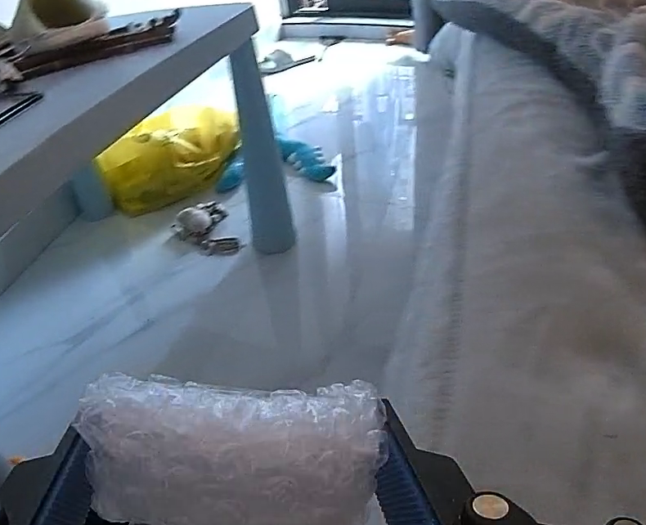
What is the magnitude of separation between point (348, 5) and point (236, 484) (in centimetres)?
232.1

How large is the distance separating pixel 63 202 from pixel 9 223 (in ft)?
2.56

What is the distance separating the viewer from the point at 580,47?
1.237 feet

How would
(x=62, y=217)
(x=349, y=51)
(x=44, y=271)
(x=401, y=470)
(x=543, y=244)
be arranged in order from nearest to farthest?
(x=401, y=470) < (x=543, y=244) < (x=44, y=271) < (x=62, y=217) < (x=349, y=51)

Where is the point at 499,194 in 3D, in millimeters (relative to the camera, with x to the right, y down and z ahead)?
(112, -43, 301)

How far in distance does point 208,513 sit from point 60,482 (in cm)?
3.2

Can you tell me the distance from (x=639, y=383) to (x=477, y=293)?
93 mm

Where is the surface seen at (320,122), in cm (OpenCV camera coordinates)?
(0.0, -39.0, 137.2)

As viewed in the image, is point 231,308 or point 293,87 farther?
point 293,87

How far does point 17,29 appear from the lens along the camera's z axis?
52.1 cm

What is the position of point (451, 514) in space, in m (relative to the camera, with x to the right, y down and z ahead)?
(0.023, 0.041, 0.075)

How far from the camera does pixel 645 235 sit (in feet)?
0.81

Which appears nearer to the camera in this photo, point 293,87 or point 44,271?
point 44,271

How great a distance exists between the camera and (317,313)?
2.698ft

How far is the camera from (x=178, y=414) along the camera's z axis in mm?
97

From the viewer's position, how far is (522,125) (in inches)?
14.39

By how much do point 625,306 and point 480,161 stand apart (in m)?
0.17

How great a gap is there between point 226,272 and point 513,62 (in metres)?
0.62

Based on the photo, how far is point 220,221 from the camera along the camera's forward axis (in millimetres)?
1029

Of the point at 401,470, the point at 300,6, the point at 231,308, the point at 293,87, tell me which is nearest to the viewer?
the point at 401,470

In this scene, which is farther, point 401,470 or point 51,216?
point 51,216

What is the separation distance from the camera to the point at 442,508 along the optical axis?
3.01 inches

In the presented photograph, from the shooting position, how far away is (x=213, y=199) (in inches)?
43.15
